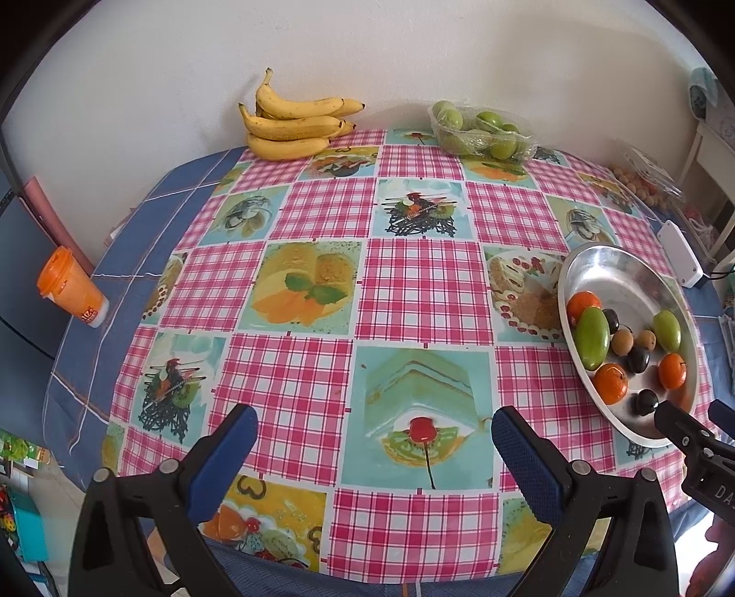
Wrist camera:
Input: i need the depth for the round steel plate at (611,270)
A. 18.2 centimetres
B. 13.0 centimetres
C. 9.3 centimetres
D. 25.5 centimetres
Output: D. 25.5 centimetres
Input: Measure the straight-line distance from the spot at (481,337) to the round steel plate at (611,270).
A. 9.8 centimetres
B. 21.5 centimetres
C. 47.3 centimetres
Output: B. 21.5 centimetres
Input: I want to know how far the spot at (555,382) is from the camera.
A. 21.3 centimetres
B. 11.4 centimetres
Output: A. 21.3 centimetres
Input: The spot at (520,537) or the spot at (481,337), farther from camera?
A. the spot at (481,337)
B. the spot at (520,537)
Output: A. the spot at (481,337)
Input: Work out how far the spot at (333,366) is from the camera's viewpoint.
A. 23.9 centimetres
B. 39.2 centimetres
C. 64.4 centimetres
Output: A. 23.9 centimetres
